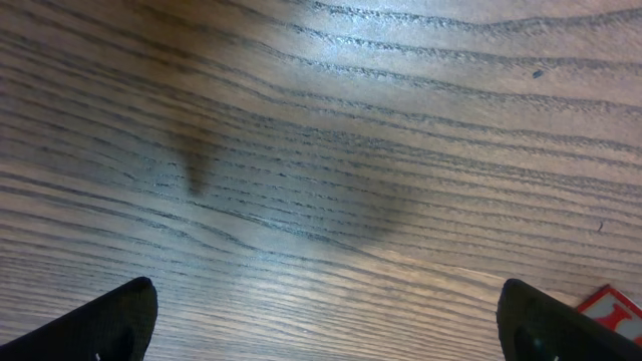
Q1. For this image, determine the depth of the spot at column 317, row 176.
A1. I'd estimate 11.9 cm.

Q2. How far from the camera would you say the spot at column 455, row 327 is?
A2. I'd say 17.8 cm.

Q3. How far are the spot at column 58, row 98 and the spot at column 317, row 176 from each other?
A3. ~8.2 cm

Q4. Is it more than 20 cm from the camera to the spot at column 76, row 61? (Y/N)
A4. N

